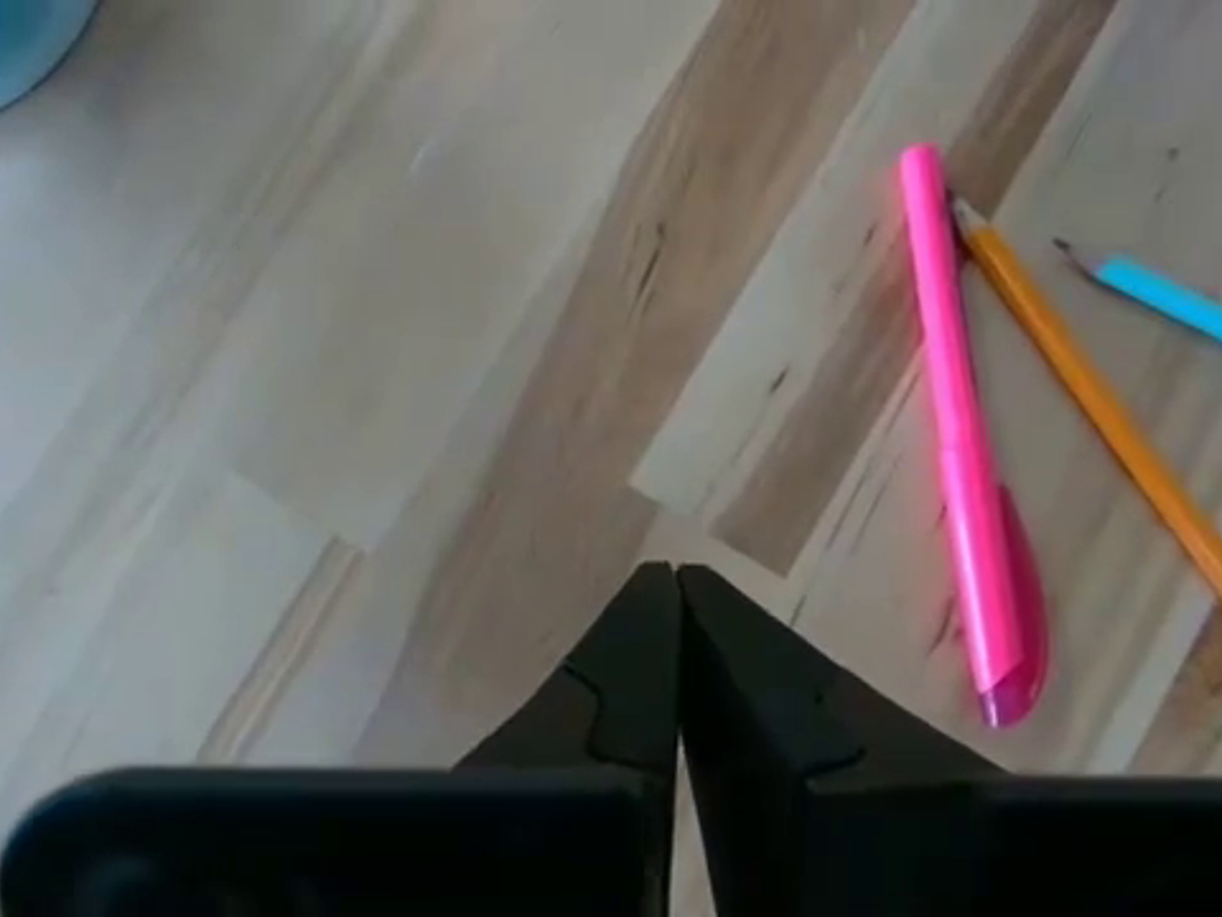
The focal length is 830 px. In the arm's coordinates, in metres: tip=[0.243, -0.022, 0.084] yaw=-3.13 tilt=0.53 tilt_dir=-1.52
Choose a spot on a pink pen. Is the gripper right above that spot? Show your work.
Pink pen: at (961, 436)
Where the gripper would land: (662, 615)
Gap right in the image ≈ 0.071 m
Gap up in the image ≈ 0.041 m
Image right, in the arm's axes = (cos(yaw), sin(yaw)) = (cos(-3.13), sin(-3.13)) = (-1.000, -0.012)
Image up, in the arm's axes = (-sin(yaw), cos(yaw)) = (0.012, -1.000)
Move = gap right × image right + gap up × image up = 0.071 × (-1.000, -0.012) + 0.041 × (0.012, -1.000) = (-0.071, -0.042) m
Target = tip + move = (0.243, -0.022) + (-0.071, -0.042) = (0.172, -0.064) m
Length of the move = √((-0.071)² + (-0.042)²) = 0.082 m
Lined up (within 0.02 m)? 0.082 ≥ 0.02, so no
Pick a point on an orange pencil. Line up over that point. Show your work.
Orange pencil: at (1167, 497)
Where the gripper would land: (662, 615)
Gap right in the image ≈ 0.119 m
Gap up in the image ≈ 0.027 m
Image right, in the arm's axes = (cos(yaw), sin(yaw)) = (cos(-3.13), sin(-3.13)) = (-1.000, -0.012)
Image up, in the arm's axes = (-sin(yaw), cos(yaw)) = (0.012, -1.000)
Move = gap right × image right + gap up × image up = 0.119 × (-1.000, -0.012) + 0.027 × (0.012, -1.000) = (-0.119, -0.028) m
Target = tip + move = (0.243, -0.022) + (-0.119, -0.028) = (0.124, -0.050) m
Length of the move = √((-0.119)² + (-0.028)²) = 0.122 m
Lined up to begin with (within 0.02 m)? 0.122 ≥ 0.02, so no
